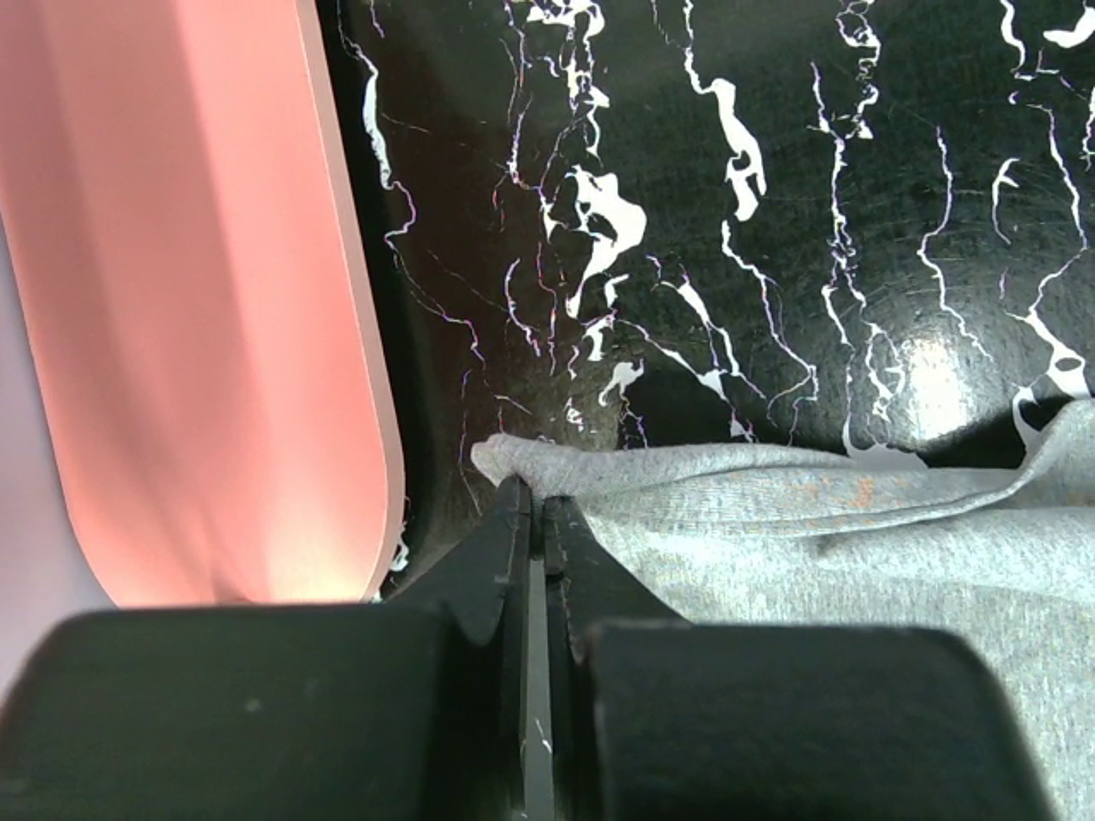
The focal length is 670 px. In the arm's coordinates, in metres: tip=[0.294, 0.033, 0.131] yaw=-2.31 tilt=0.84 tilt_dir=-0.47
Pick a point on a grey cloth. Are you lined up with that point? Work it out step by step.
Grey cloth: pixel (762, 534)
Where the gripper would land if lowered vertically: (633, 447)
Offset right in the image ~ 0.049 m
Offset up in the image ~ -0.024 m
Image right, in the arm's axes = (cos(yaw), sin(yaw)) = (cos(-2.31), sin(-2.31)) = (-0.674, -0.739)
Image up, in the arm's axes = (-sin(yaw), cos(yaw)) = (0.739, -0.674)
Move = offset right * image right + offset up * image up = 0.049 * (-0.674, -0.739) + (-0.024) * (0.739, -0.674) = (-0.051, -0.020) m
Goal = tip + move = (0.294, 0.033) + (-0.051, -0.020) = (0.243, 0.013) m
Length of the move = sqrt((-0.051)**2 + (-0.020)**2) = 0.055 m
Lined up (within 0.02 m)? 0.055 >= 0.02, so no
